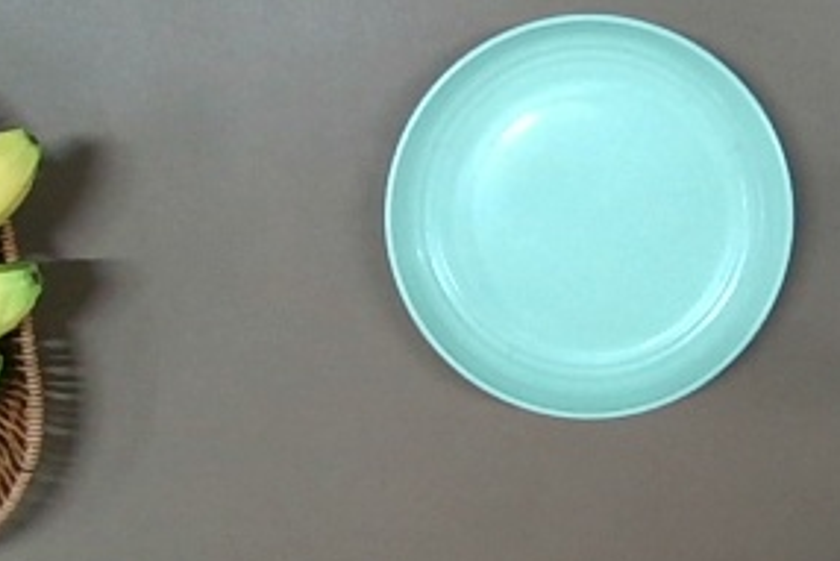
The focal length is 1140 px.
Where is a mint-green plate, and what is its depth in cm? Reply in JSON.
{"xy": [591, 177], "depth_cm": 57.2}
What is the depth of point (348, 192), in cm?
58.3
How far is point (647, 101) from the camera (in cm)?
56.2
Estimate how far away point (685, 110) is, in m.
0.56
